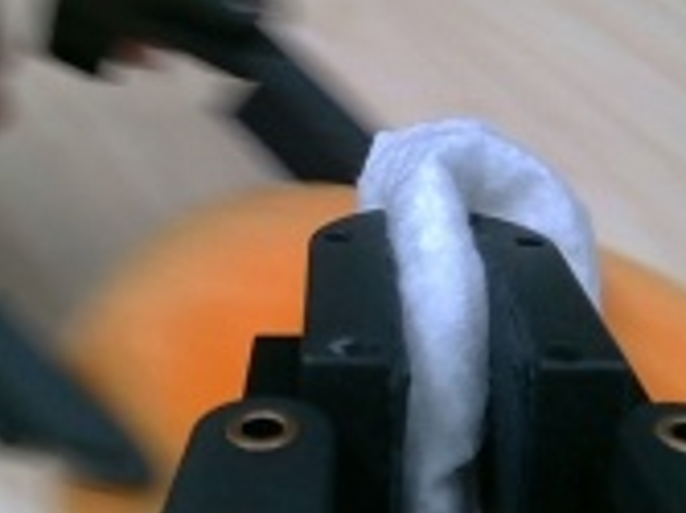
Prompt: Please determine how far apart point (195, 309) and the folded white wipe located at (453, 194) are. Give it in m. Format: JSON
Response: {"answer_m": 0.040}

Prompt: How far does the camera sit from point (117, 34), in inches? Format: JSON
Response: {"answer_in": 6.9}

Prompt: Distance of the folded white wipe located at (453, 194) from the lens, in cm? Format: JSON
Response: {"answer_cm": 10.2}

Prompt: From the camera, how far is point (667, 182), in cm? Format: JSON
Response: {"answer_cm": 28.1}

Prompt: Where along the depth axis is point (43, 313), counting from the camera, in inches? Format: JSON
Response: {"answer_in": 10.2}

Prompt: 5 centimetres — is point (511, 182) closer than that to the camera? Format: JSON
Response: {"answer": false}

